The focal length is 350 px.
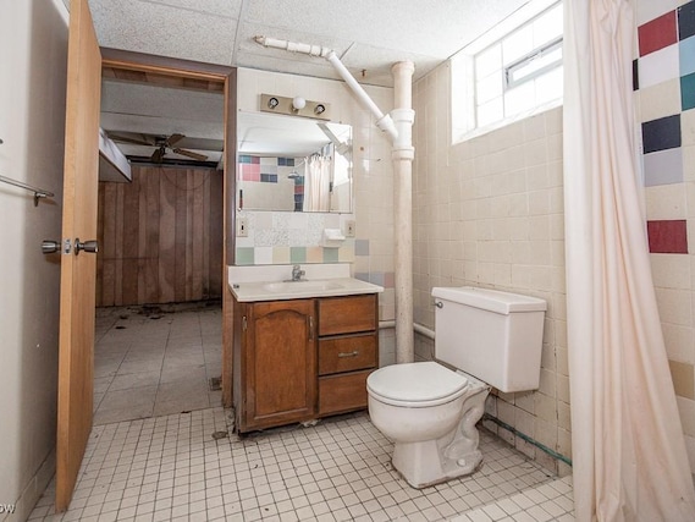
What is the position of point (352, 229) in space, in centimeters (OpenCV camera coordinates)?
(3, -23, 251)

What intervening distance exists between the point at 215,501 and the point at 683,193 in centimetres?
203

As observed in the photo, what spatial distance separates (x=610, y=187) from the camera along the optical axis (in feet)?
4.07

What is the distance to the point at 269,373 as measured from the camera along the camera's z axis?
71.7 inches

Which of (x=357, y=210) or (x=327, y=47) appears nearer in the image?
(x=327, y=47)

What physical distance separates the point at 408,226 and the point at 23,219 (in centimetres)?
189

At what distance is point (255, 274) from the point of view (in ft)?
7.49

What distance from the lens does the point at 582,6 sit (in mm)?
1274

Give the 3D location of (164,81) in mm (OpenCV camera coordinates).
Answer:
(-1195, -1170, 2262)

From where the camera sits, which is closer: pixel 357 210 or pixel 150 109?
pixel 357 210

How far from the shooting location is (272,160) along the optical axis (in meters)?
2.33

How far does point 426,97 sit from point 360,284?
135 cm

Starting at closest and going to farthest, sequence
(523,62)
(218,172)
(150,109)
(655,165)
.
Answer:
(655,165)
(523,62)
(150,109)
(218,172)

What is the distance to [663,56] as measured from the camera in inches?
47.9

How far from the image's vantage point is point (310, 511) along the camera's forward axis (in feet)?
4.47

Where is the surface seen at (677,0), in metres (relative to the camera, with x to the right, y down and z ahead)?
(1.08, -0.85, 1.18)

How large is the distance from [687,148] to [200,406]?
265cm

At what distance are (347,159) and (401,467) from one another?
1.90 m

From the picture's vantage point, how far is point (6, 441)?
1138 millimetres

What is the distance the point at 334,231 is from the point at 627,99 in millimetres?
1601

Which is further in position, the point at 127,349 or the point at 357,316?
the point at 127,349

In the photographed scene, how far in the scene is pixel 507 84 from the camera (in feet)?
6.51

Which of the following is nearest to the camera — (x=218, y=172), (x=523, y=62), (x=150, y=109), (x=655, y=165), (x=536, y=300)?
(x=655, y=165)
